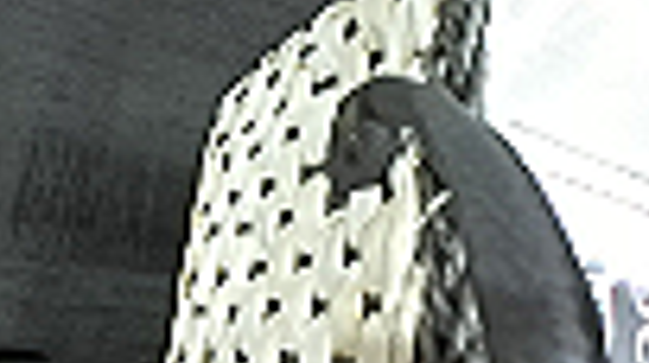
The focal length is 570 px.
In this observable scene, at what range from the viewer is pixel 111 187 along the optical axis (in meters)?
0.778

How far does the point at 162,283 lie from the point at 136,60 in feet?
1.055

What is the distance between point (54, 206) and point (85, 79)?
0.182 meters

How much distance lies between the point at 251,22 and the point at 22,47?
1.132 feet

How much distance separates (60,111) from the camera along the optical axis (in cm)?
76.2

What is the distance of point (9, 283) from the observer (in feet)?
2.276

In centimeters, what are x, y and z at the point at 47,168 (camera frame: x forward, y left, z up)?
(74.1, 35.8, 1.6)

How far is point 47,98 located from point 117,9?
0.558 feet

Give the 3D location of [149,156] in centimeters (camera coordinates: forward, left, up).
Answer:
(81.3, 24.8, 3.6)

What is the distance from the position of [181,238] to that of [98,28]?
0.317 meters

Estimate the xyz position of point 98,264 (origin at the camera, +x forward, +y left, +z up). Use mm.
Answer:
(750, 297, -109)

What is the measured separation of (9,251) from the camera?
2.298 feet

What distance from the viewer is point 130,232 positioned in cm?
78.0

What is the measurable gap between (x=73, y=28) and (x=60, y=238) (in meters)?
0.290

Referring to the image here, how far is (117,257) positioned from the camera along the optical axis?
30.08 inches

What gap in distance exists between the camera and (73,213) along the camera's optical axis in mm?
746

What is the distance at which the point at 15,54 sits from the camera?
2.454 ft

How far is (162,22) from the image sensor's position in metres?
0.862
